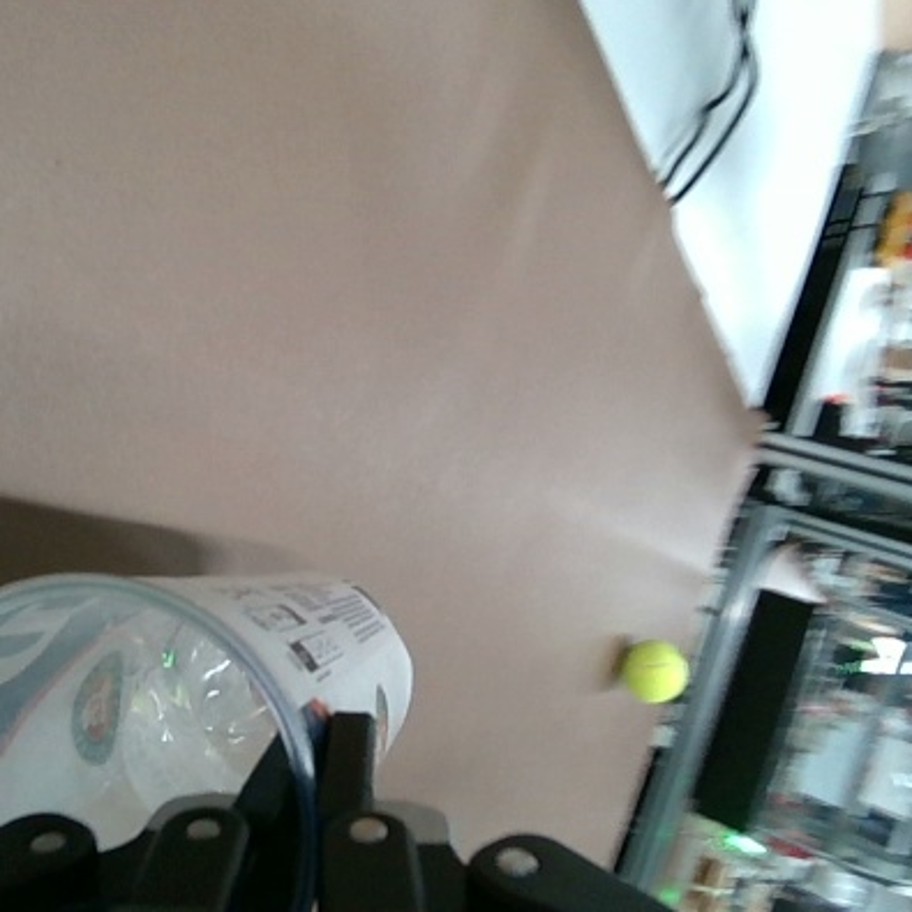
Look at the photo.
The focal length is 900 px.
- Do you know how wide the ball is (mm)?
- 67 millimeters
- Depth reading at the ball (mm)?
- 969 millimeters
